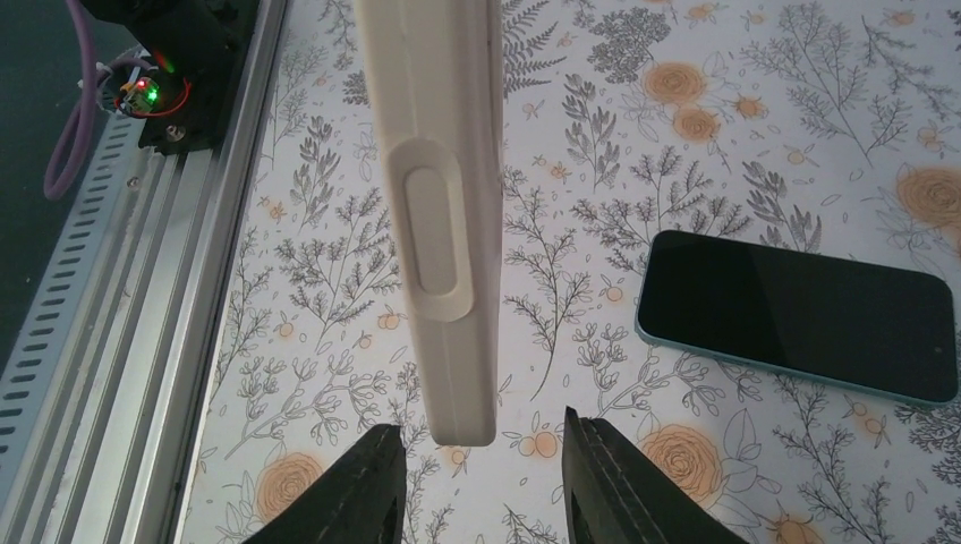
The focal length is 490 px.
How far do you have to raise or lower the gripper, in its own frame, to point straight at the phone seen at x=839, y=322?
down 56 mm
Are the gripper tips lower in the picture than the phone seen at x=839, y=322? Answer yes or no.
yes
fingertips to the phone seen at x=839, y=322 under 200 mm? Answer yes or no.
no
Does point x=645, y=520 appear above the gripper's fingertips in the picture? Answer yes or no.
no
